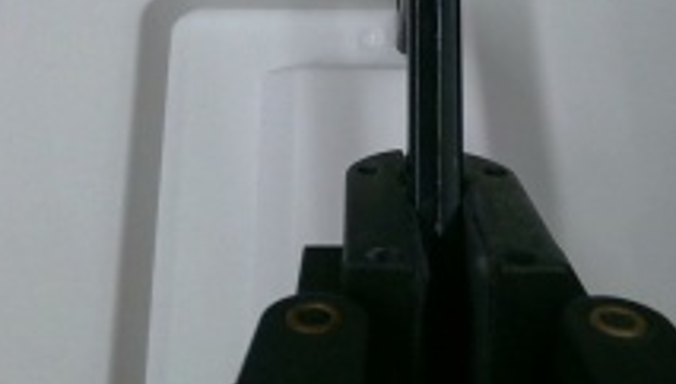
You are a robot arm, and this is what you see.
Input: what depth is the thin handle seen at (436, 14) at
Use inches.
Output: It's about 3.7 in away.
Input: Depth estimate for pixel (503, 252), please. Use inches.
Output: About 3.1 in.
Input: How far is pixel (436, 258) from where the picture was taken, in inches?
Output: Maybe 3.6 in.
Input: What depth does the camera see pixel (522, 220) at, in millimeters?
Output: I'd say 86 mm.
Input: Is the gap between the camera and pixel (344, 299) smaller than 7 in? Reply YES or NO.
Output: YES.
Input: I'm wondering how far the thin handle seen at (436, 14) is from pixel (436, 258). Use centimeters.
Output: My estimate is 3.4 cm.
